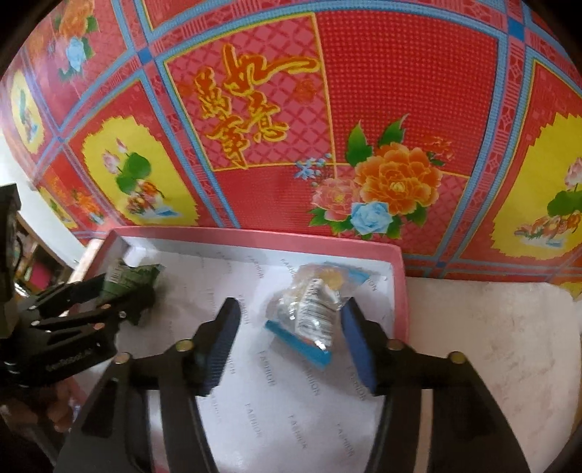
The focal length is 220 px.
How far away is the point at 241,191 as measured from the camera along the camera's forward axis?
12.1 centimetres

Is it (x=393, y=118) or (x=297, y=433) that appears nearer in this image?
(x=393, y=118)

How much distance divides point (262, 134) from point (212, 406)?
156 mm

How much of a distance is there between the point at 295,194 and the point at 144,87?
10.0cm

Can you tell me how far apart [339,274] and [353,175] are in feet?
0.182

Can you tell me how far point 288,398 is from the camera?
0.348 feet

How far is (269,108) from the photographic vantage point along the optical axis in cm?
7.8

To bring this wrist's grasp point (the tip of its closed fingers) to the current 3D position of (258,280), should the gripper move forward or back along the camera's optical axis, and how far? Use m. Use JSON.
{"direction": "forward", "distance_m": 0.029}

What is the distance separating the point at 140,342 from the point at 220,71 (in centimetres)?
19.4

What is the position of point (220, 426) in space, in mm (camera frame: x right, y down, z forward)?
(-44, 113, 98)

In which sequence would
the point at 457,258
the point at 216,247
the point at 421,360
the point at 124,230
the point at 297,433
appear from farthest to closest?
the point at 124,230 > the point at 216,247 > the point at 457,258 > the point at 297,433 > the point at 421,360

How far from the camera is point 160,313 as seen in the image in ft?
0.509

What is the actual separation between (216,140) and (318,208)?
6.3 cm

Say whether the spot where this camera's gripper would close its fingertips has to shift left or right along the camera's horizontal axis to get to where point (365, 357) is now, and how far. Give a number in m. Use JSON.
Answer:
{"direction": "right", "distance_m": 0.027}

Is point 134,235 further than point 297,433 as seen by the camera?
Yes

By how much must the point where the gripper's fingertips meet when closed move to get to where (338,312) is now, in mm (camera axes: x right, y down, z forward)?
(23, -1, -20)

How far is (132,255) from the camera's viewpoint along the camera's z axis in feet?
0.666

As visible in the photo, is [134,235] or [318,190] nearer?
[318,190]

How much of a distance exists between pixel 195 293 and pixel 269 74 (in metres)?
0.155

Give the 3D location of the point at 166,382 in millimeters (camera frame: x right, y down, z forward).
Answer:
(-40, 45, 53)

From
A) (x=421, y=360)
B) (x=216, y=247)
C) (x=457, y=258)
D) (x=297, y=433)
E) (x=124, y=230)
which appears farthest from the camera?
(x=124, y=230)

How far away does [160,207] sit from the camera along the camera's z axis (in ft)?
0.495

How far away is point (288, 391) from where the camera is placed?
10.9cm

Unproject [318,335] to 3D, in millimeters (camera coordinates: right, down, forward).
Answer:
(13, 44, 101)

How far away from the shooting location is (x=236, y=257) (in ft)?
0.559

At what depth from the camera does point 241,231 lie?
14.9 centimetres

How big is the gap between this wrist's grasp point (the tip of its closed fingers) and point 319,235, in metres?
0.045
